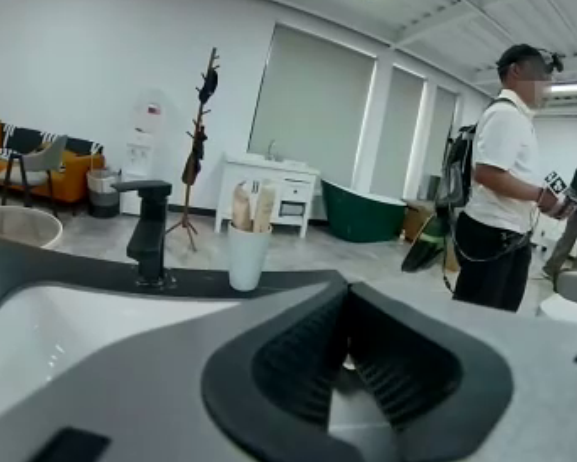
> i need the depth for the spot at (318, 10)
around 226 centimetres
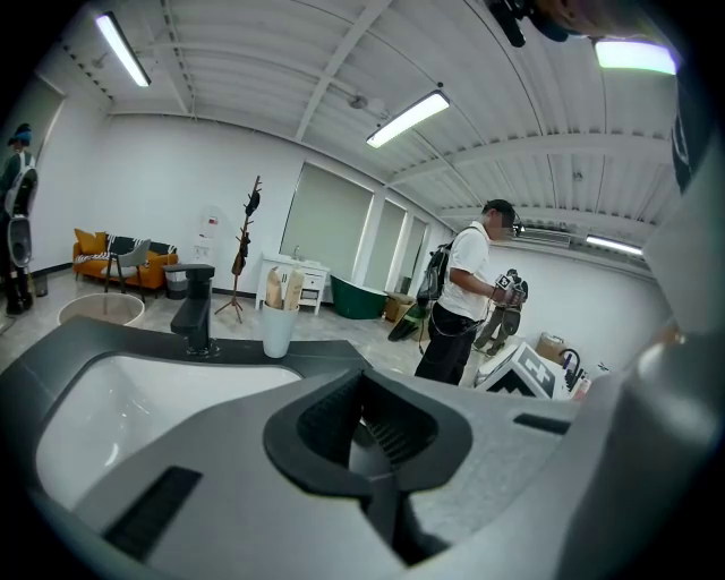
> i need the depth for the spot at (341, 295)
around 289 centimetres
